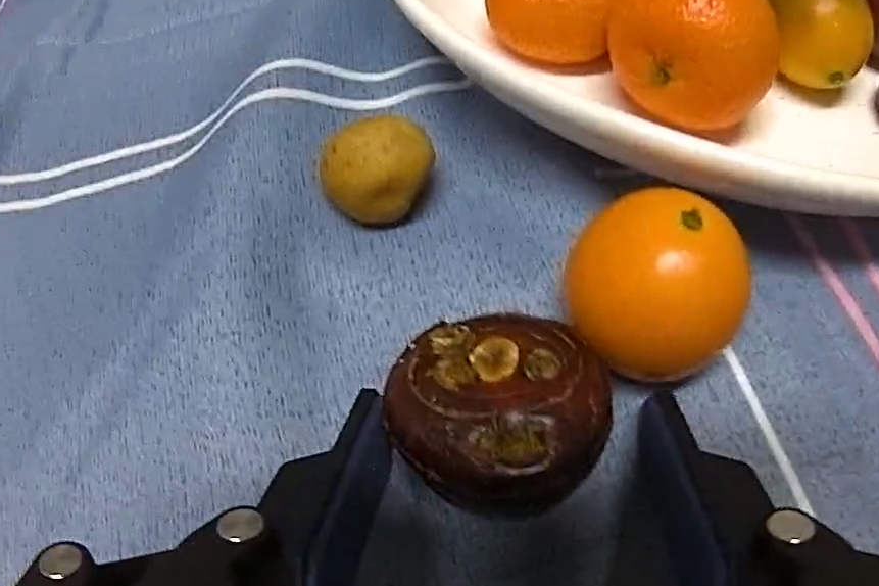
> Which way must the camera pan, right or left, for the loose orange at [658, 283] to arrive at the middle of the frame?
right
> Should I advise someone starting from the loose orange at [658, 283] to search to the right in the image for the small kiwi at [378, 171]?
no
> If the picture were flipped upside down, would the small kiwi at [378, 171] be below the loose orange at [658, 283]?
yes
